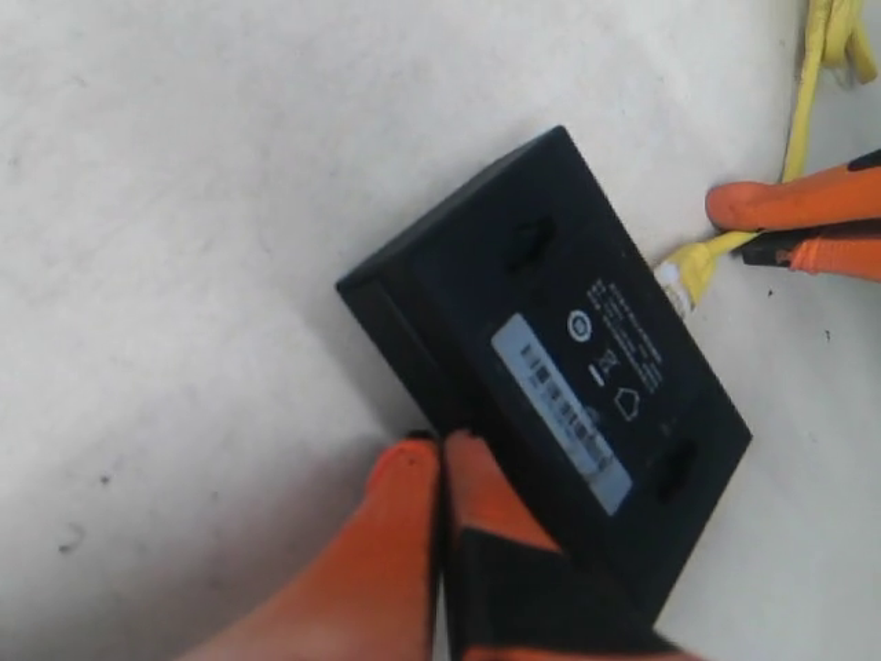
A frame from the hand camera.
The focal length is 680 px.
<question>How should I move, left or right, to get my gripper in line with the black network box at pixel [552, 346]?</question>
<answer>Right.</answer>
